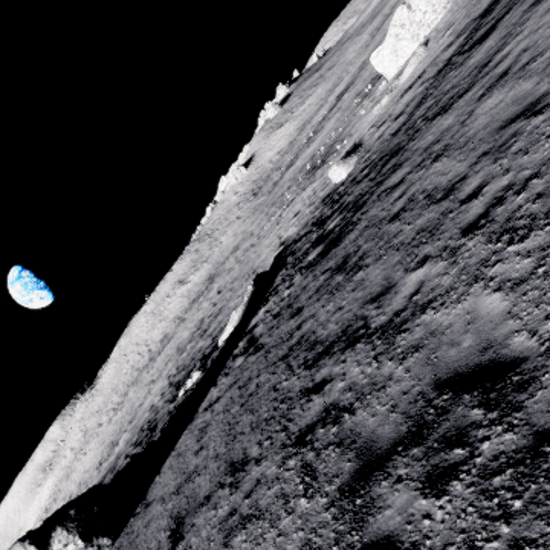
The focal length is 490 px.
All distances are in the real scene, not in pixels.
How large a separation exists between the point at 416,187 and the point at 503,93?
8.72 ft

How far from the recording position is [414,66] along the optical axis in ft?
79.5

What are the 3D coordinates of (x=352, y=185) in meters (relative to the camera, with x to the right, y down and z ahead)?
(3.19, -3.55, 19.53)

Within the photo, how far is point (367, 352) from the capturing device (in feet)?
24.6

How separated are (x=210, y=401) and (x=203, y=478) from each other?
17.9 ft

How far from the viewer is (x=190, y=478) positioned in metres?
11.6

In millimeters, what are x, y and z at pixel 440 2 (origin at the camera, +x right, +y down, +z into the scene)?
(9162, -14860, 26303)

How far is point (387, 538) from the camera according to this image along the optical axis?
4.28m

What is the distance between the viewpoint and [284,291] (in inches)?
688

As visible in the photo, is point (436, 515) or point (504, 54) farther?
point (504, 54)

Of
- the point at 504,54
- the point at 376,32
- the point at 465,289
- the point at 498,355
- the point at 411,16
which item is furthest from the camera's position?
the point at 376,32

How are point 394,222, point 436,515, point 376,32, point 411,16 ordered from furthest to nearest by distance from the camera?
point 376,32 → point 411,16 → point 394,222 → point 436,515

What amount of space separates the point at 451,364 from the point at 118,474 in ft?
47.7

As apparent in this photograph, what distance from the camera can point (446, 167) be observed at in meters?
10.1

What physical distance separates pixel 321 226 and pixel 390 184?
251 inches

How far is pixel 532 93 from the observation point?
8.43m

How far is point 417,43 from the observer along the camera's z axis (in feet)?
91.0

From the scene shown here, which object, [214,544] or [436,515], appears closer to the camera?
[436,515]

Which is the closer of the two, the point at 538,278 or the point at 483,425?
the point at 483,425

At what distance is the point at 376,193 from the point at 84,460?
72.1 m

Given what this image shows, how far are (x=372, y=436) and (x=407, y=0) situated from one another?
27721 millimetres

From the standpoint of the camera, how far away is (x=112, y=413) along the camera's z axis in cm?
7315

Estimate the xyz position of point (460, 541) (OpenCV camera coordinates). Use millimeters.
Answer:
(1438, 2068, 3522)
